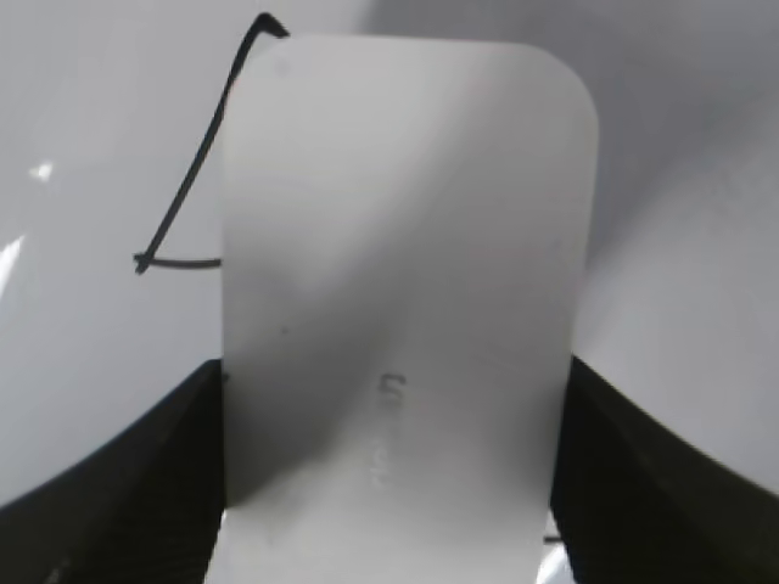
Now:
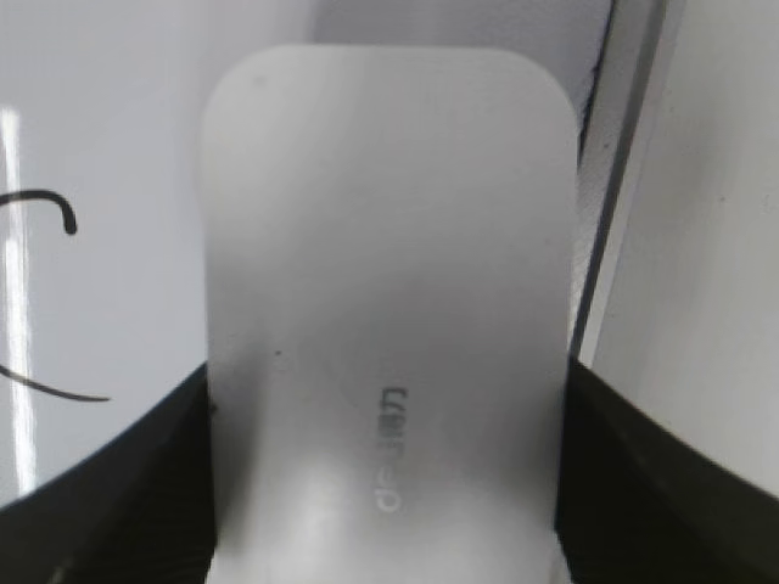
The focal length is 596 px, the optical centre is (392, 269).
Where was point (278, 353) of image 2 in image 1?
moved
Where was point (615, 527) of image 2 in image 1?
on the gripper
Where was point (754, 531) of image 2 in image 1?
on the gripper
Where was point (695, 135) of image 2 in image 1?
out of view
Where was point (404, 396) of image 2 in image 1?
moved
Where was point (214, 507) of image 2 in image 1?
on the gripper
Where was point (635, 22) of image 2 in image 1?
out of view
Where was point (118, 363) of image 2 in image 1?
out of view
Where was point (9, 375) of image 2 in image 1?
out of view
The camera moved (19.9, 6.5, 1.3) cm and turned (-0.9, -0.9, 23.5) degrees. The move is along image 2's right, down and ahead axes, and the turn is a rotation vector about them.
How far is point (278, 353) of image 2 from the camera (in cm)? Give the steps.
In image 1: it moved, so can't triangulate
Depth by eye ≈ 10.3 cm
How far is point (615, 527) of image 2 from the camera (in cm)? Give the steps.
In image 1: it moves with the camera, so can't triangulate
Depth by eye ≈ 8.4 cm
